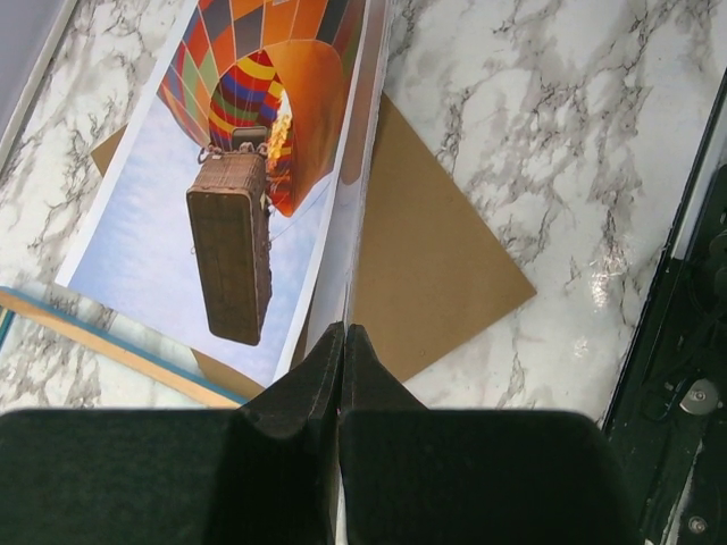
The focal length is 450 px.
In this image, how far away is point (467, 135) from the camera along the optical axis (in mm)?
420

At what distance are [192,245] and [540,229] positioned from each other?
1.125ft

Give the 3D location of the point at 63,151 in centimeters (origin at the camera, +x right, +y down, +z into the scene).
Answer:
(-36.2, -15.0, 52.3)

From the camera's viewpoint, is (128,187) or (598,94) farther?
(128,187)

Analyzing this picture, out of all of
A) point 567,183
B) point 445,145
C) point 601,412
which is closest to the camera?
point 601,412

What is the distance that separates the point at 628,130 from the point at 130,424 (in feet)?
1.503

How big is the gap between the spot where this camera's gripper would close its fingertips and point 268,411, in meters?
0.071

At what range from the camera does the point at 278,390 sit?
0.295 feet

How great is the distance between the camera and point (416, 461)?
0.032 meters

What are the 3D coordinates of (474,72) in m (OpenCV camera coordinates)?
(0.104, -0.199, 0.428)

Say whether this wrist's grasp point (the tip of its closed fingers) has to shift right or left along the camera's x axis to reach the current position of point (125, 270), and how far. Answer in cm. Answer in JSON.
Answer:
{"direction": "left", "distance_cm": 25.3}

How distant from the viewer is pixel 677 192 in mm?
374

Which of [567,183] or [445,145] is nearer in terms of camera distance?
[567,183]

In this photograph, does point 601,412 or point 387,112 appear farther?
point 387,112

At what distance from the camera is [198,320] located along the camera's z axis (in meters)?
0.447

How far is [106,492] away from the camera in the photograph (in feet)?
0.100

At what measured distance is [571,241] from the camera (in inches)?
15.22

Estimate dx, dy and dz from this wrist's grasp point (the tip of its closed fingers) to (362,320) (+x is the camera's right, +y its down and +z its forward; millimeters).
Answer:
(3, 21, 263)

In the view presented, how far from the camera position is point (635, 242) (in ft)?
1.233

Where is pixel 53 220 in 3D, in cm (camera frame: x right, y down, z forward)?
(-36.3, -6.6, 51.1)

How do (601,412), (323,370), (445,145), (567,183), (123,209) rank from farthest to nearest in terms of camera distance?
(123,209) → (445,145) → (567,183) → (601,412) → (323,370)

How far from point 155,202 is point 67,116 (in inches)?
7.06

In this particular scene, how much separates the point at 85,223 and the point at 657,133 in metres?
0.586

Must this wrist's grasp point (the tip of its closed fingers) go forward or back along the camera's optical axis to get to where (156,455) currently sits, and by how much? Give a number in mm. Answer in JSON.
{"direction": "back", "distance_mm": 117}

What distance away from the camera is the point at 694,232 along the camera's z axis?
36.5 centimetres

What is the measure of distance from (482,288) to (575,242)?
0.295 feet

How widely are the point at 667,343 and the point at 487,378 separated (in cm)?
14.4
